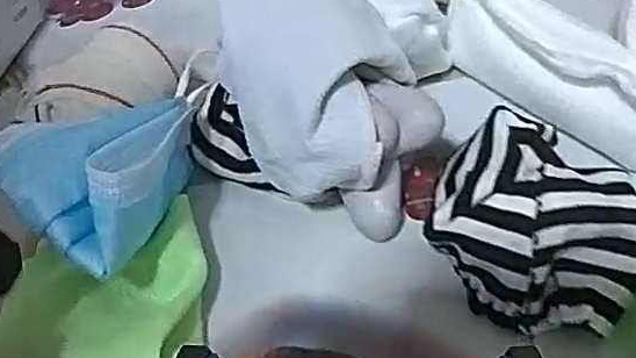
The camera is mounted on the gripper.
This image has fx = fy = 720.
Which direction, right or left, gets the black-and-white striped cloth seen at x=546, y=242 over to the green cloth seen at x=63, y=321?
left

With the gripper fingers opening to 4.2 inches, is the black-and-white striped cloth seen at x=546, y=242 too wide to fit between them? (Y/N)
N

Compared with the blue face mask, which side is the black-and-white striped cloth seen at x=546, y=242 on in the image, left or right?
right

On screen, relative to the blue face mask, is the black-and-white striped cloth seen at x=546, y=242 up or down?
down

